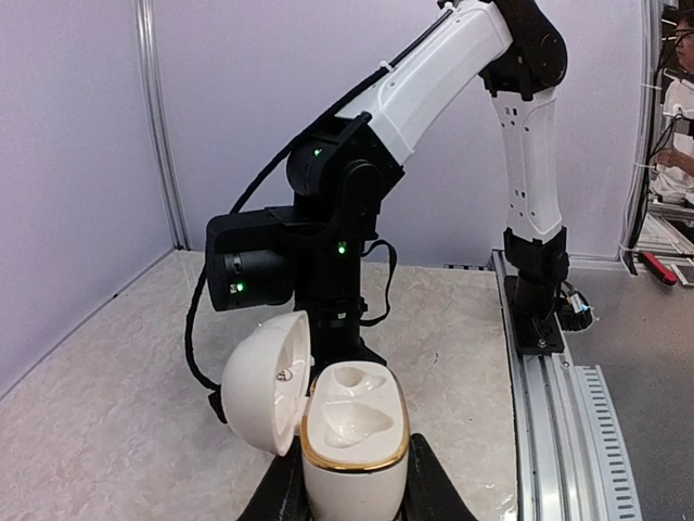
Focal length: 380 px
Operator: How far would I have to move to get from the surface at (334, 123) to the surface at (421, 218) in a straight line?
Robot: 49.9 cm.
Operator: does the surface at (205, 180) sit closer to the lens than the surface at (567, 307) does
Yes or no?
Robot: No.
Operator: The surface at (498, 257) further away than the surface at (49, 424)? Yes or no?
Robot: Yes.
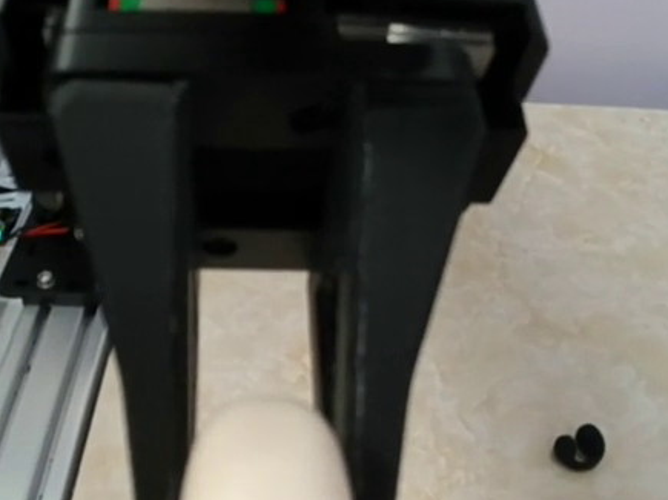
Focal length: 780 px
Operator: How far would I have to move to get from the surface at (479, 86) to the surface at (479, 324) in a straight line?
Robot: 34.6 cm.
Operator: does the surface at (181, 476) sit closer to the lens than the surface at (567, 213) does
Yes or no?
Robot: Yes.
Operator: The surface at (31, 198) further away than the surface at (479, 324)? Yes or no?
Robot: Yes.
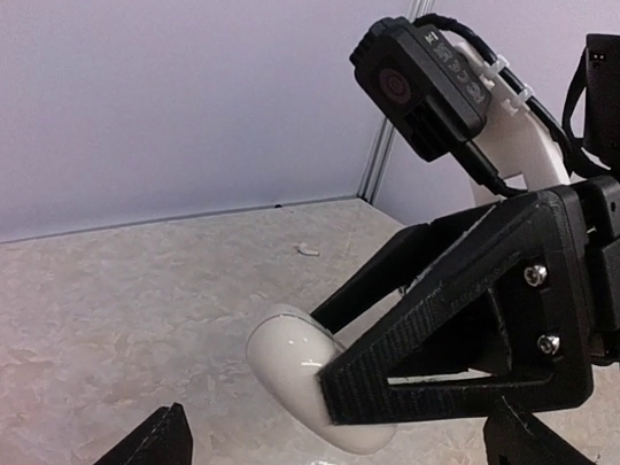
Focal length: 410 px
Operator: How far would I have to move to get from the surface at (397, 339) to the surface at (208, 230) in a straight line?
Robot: 51.2 cm.
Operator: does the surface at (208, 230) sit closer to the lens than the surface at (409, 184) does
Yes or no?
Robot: Yes.
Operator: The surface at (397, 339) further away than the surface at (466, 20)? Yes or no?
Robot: No.
